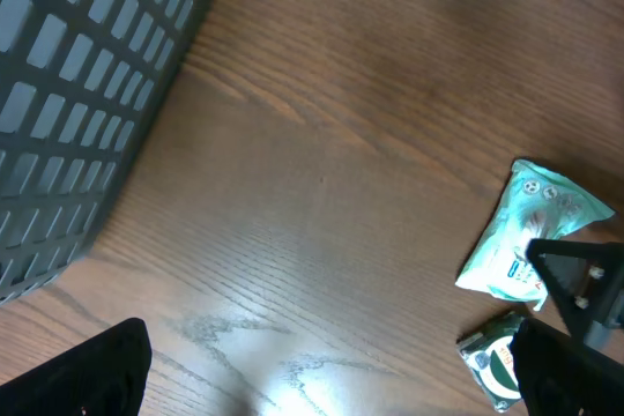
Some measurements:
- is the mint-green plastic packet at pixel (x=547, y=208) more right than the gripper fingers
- yes
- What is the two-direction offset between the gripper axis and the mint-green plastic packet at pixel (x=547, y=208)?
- 18.4 centimeters right / 6.5 centimeters down
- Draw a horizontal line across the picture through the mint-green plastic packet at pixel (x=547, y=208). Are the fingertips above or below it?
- below
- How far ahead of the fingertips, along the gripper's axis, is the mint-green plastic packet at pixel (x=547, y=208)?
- 21.1 centimeters
